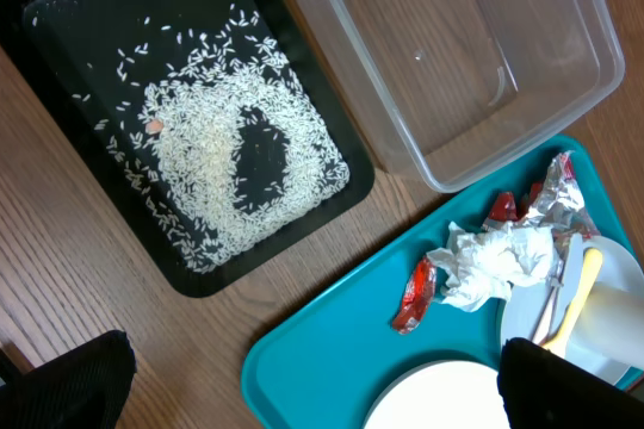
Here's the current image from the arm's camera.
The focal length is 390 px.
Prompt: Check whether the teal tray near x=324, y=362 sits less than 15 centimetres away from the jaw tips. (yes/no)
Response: no

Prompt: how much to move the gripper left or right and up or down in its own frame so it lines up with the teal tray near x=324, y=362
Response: right by 0.8 centimetres / down by 21.7 centimetres

